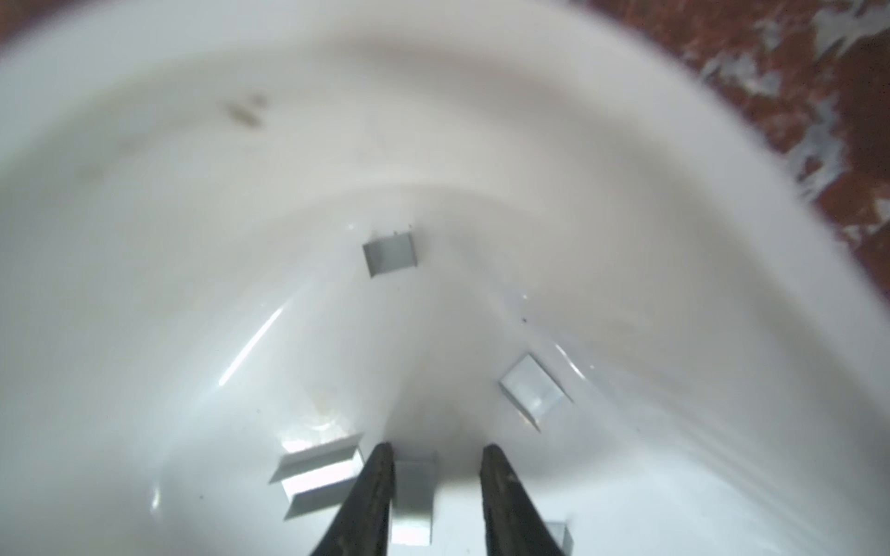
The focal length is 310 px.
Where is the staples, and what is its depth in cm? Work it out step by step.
Position in the image: (390, 253)
Edge pixels: (365, 259), (415, 247)
Apparent size = √((415 - 365)² + (259 - 247)²) = 51 px
Physical size ≈ 1.4 cm
Depth = focal length × physical size / apparent size = 310 × 1.4 / 51 = 8.5 cm
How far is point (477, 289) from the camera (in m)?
0.09
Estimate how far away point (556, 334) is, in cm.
9.3
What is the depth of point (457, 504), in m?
0.10
